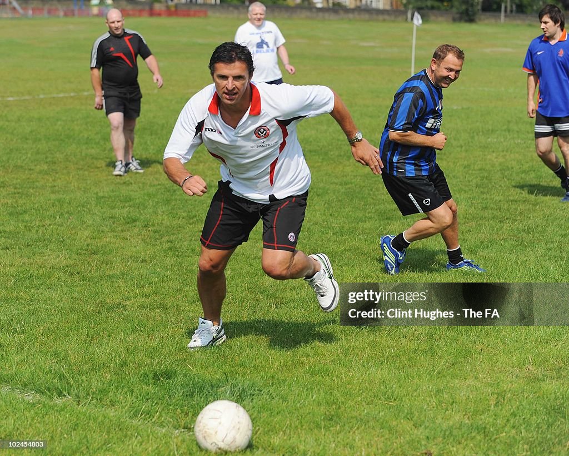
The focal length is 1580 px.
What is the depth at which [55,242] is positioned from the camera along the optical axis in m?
17.9

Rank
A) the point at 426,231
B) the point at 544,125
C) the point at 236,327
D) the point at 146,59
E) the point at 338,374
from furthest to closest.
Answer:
the point at 146,59
the point at 544,125
the point at 426,231
the point at 236,327
the point at 338,374

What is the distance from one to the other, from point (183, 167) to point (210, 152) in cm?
70

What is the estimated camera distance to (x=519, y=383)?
10352 mm

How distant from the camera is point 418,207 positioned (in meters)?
15.2

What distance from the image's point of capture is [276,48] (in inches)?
1214

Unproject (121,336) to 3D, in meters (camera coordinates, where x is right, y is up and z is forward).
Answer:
(-1.25, -0.84, 12.16)

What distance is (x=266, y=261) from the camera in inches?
450

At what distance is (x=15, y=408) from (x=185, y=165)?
1750cm

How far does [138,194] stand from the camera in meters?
22.7

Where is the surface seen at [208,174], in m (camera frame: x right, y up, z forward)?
(-1.26, 0.88, 25.97)

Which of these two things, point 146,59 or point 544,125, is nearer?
point 544,125

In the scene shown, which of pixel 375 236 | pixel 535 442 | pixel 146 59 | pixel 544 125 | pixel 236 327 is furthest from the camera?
pixel 146 59

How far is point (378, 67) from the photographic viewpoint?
235ft

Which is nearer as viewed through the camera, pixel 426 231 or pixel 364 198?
pixel 426 231

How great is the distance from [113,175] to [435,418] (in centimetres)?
1662

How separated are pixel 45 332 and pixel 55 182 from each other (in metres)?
12.1

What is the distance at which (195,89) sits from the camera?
50.0m

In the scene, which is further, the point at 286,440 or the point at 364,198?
the point at 364,198

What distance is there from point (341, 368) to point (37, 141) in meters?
20.9

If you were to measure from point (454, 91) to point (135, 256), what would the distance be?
3453cm

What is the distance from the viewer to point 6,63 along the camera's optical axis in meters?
65.7

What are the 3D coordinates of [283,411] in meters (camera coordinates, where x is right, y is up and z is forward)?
(-0.01, -1.12, 9.62)
